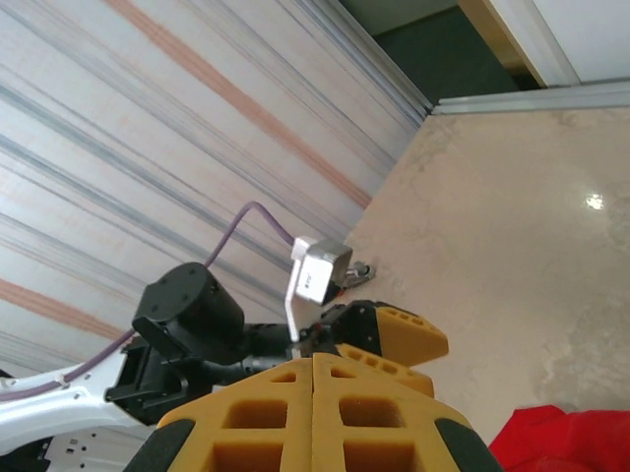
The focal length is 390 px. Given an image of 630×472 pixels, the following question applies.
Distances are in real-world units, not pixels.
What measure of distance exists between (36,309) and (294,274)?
2.156ft

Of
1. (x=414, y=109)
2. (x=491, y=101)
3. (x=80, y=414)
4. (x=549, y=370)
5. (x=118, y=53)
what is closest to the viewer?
(x=80, y=414)

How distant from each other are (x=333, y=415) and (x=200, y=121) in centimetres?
74.5

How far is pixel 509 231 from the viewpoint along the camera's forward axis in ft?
1.762

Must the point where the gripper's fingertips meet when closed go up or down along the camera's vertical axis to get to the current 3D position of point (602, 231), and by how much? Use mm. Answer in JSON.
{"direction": "up", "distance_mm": 36}

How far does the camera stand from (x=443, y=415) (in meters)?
0.065

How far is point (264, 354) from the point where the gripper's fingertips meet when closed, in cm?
22.6

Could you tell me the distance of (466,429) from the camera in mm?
61

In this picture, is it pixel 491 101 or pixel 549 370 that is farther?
pixel 491 101

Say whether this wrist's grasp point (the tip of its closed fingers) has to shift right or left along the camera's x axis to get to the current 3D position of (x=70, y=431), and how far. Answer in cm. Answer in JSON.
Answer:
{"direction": "left", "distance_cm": 23.2}

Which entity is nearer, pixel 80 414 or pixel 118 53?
pixel 80 414

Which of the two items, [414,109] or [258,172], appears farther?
[414,109]

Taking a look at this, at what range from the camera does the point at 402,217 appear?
2.409ft

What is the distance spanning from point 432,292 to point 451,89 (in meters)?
1.985

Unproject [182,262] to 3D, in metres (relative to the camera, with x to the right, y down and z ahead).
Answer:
(-0.264, 0.058, 0.787)

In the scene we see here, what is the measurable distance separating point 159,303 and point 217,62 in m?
0.569

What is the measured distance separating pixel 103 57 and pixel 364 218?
565 millimetres

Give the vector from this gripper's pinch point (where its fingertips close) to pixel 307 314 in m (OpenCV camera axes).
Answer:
(-0.005, 0.029, 0.210)

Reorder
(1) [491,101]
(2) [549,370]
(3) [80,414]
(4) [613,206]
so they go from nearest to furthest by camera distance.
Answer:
(3) [80,414] → (2) [549,370] → (4) [613,206] → (1) [491,101]

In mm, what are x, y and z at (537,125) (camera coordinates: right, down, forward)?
(351, -169, 599)

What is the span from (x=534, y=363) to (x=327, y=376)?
0.437 m

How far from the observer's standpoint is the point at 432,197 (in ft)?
2.290

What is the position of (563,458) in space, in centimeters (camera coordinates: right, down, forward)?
(21.7, 19.5, 33.3)

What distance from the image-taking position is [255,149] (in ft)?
2.583

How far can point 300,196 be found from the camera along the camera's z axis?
850 millimetres

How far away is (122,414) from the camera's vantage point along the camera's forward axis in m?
0.337

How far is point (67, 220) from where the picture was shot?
0.690m
